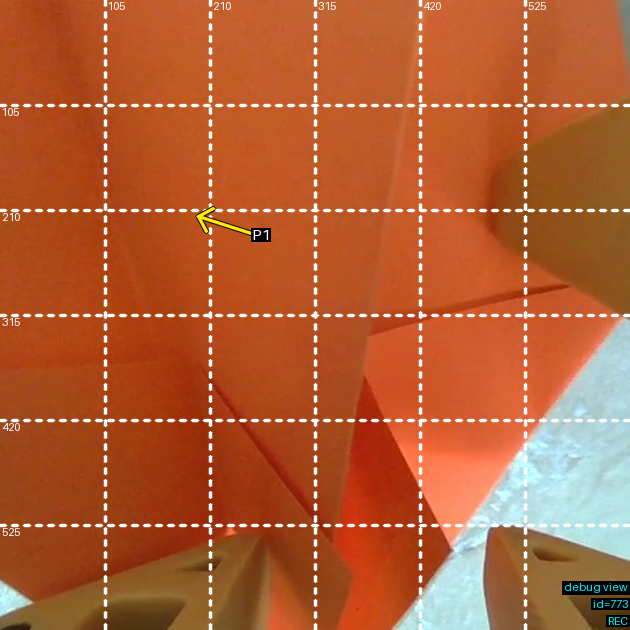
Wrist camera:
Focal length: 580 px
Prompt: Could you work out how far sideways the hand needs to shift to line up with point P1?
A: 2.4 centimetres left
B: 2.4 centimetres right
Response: A

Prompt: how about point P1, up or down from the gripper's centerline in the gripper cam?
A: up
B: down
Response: A

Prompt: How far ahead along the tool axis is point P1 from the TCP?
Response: 0.8 centimetres

